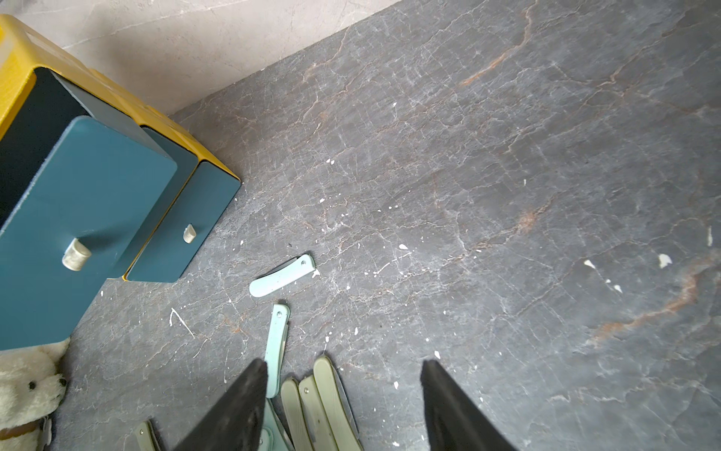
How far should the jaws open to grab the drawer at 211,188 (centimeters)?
6 centimeters

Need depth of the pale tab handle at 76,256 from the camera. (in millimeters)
182 millimeters

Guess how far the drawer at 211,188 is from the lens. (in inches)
14 inches

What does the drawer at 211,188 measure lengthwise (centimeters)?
18 centimeters

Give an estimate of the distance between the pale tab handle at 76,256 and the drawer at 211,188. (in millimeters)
189 millimeters

